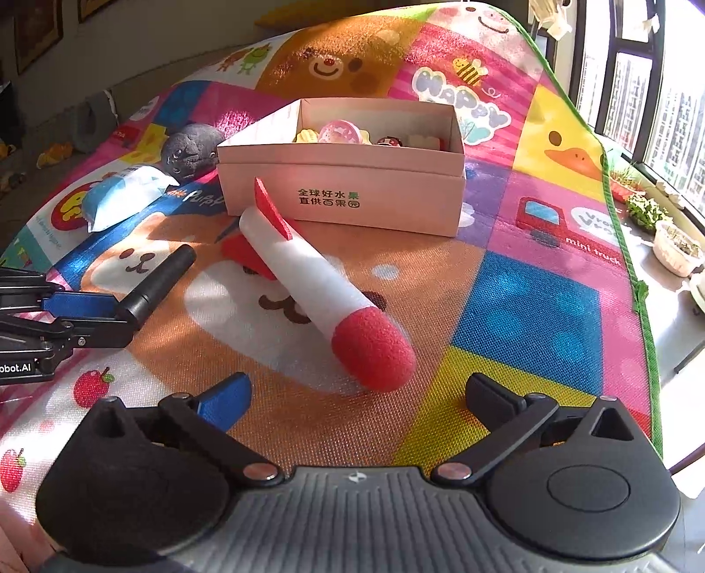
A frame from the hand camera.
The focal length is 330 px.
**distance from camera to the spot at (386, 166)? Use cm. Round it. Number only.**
22

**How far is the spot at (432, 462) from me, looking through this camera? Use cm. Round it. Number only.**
13

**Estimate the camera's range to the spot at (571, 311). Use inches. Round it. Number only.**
7

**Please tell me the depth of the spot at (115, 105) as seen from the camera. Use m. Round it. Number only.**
0.97

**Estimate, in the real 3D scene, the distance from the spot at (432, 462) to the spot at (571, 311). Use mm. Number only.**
141

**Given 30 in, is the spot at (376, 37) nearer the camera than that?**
Yes.

